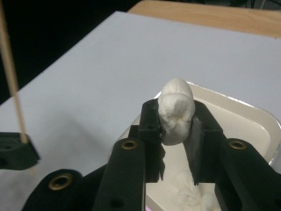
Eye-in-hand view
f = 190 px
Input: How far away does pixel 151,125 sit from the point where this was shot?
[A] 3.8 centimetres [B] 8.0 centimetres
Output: [B] 8.0 centimetres
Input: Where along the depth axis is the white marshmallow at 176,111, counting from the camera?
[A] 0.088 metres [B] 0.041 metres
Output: [A] 0.088 metres
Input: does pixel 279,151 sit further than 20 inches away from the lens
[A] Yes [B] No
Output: [B] No
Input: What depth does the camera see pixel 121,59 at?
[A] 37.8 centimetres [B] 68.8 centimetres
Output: [A] 37.8 centimetres
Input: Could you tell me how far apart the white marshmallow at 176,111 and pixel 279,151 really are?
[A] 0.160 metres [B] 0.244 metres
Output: [A] 0.160 metres
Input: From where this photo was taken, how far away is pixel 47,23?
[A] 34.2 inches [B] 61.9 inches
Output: [A] 34.2 inches
